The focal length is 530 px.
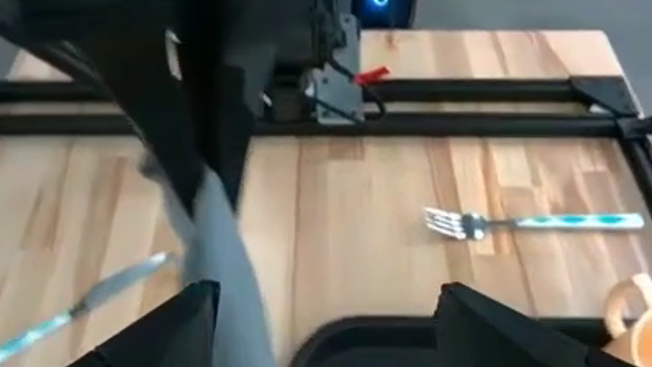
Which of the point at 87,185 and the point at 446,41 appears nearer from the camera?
the point at 87,185

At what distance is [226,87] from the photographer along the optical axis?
13.7 cm

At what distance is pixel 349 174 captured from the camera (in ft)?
1.872

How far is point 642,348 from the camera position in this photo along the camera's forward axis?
39.8 centimetres

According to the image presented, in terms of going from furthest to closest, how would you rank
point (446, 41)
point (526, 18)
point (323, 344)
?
point (526, 18)
point (446, 41)
point (323, 344)

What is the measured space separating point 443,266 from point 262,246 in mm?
172

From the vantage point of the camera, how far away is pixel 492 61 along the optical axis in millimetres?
677

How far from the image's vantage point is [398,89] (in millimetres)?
624

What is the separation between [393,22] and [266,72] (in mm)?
1954

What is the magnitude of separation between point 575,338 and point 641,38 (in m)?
2.017

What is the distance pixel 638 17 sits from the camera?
2177mm

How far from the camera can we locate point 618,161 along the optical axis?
1.930 feet

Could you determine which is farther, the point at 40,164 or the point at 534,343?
the point at 40,164

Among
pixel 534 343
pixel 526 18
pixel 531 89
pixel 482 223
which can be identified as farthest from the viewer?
pixel 526 18

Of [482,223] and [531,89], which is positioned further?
[531,89]

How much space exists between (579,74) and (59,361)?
634 mm

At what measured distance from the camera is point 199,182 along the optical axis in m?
0.149

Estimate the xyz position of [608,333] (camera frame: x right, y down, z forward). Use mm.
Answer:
(233, 124, 447)

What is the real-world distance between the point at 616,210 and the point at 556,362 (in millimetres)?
541

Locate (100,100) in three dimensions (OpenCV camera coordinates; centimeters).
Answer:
(-26.2, -9.6, 60.8)

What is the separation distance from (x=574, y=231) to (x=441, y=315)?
475 millimetres

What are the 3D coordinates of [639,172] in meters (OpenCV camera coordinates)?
(0.322, -0.010, 0.572)

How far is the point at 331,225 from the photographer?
20.86 inches
